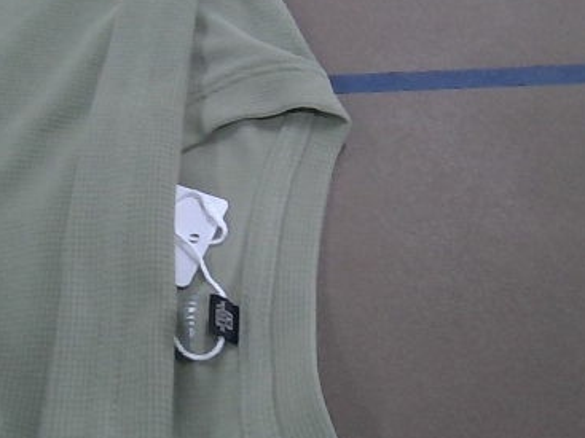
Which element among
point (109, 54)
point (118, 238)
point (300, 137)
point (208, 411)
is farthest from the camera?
point (109, 54)

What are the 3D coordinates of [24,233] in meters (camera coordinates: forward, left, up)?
(0.269, 0.099, -0.005)

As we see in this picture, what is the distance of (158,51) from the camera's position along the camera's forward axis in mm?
318

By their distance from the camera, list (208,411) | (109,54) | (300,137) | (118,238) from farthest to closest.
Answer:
(109,54)
(300,137)
(118,238)
(208,411)

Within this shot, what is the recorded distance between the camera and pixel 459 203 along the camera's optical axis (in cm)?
27.7

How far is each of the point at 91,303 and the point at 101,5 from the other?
0.155m

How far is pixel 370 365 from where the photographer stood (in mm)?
241

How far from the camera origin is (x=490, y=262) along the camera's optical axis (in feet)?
0.862

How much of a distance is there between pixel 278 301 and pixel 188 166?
0.067 meters

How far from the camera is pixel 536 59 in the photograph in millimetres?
317

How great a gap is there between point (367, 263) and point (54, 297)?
0.111m

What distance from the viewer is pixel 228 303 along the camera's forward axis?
250 millimetres

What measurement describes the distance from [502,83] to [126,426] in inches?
7.89

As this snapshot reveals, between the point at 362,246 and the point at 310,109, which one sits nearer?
the point at 362,246

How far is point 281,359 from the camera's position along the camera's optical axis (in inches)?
9.46

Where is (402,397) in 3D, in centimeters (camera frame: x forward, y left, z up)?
(23.5, -3.5, -5.7)

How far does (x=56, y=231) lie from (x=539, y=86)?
199 mm

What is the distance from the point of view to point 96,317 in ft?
0.812

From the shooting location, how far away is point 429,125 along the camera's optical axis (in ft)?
0.977

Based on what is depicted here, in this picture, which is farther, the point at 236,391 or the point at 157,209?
the point at 157,209

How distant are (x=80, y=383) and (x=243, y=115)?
123 millimetres

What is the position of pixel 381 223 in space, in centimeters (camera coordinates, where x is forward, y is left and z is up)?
(27.2, -3.2, -0.2)

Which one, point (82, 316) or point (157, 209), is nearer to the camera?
point (82, 316)
